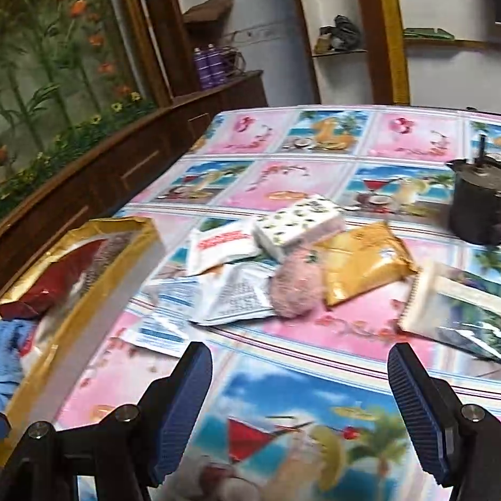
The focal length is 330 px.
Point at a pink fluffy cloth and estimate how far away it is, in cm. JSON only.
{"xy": [298, 281], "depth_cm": 22.5}
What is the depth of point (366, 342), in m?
0.21
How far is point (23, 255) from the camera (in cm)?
77.8
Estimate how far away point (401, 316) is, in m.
0.23
